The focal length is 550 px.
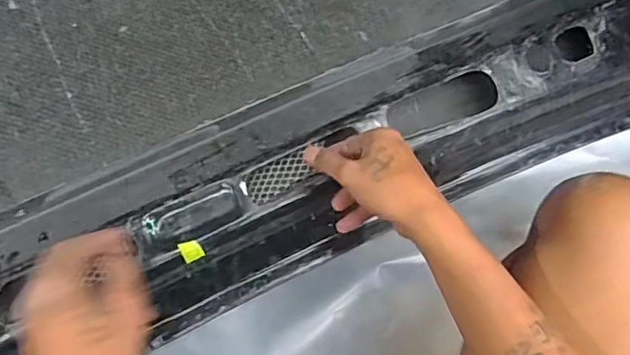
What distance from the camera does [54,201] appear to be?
552 millimetres

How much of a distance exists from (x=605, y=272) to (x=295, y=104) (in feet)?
1.125

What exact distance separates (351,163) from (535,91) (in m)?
0.272

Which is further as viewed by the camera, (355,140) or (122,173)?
(122,173)

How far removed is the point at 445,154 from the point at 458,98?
0.087 meters

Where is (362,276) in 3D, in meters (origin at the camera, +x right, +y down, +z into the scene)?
(0.050, 0.103, 0.569)

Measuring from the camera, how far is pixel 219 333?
533 mm

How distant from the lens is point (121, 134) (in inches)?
23.47

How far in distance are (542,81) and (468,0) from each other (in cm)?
14.4

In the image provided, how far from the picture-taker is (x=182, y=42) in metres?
0.649

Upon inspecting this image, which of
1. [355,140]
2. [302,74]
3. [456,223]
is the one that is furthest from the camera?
[302,74]

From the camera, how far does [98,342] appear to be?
0.338 metres

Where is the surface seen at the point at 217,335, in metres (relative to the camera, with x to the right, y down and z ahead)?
(-0.095, 0.153, 0.532)

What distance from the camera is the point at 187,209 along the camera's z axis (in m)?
0.512

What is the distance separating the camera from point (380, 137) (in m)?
0.457

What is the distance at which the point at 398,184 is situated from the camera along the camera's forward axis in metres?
0.424

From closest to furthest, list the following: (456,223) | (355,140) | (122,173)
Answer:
(456,223) → (355,140) → (122,173)

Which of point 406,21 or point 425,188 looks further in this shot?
point 406,21

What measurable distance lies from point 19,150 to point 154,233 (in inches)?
7.90

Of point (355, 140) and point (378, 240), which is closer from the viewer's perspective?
point (355, 140)

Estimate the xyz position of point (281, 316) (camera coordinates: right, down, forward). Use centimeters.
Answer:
(-3.4, 14.1, 55.5)

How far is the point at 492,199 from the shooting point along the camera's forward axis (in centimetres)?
60.9

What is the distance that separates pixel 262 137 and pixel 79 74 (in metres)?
0.235
